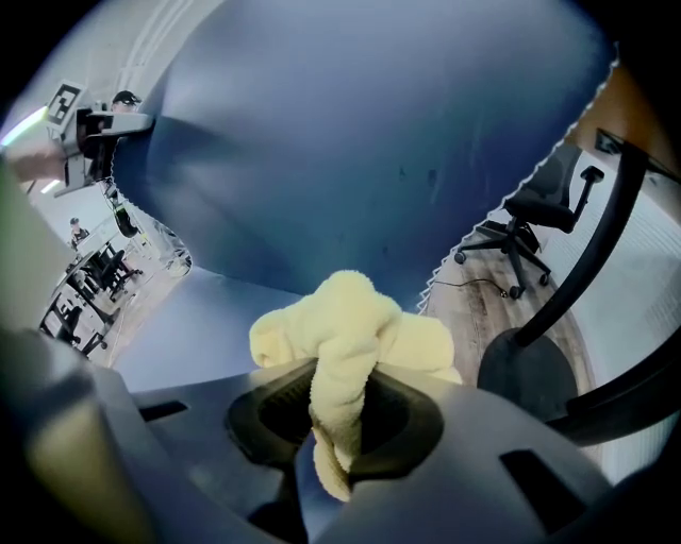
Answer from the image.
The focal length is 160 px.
From where the picture was taken, pixel 316,180 is about 3.3 inches away.
Comparing pixel 400,182 with pixel 309,243, the nearer to the camera is pixel 400,182.
Of pixel 231,380 and pixel 409,227, the more distant from the viewpoint is pixel 409,227.
The depth of pixel 393,236 is 3.7 inches.
